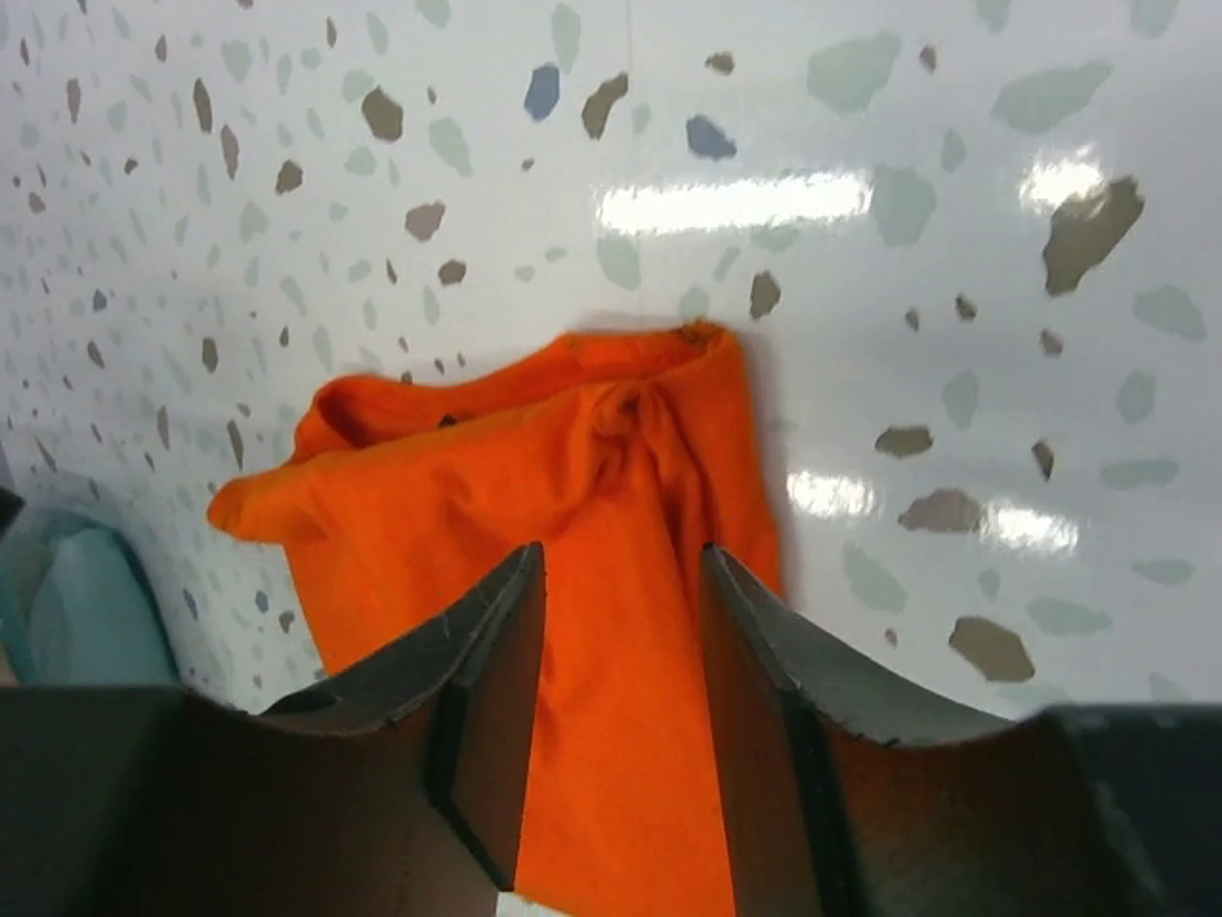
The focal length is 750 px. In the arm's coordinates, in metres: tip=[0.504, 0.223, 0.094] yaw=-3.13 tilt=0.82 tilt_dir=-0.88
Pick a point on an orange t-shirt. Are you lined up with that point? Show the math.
Orange t-shirt: pixel (604, 449)
Where the gripper would land if lowered straight down: (768, 476)
Offset right in the image ≈ -0.034 m
Offset up in the image ≈ 0.008 m
Image right, in the arm's axes = (cos(yaw), sin(yaw)) = (cos(-3.13), sin(-3.13)) = (-1.000, -0.012)
Image up, in the arm's axes = (-sin(yaw), cos(yaw)) = (0.012, -1.000)
Move = offset right × image right + offset up × image up = -0.034 × (-1.000, -0.012) + 0.008 × (0.012, -1.000) = (0.034, -0.008) m
Target = tip + move = (0.504, 0.223) + (0.034, -0.008) = (0.538, 0.215) m
Length of the move = √(0.034² + (-0.008)²) = 0.035 m
Lined up (within 0.02 m)? 0.035 ≥ 0.02, so no
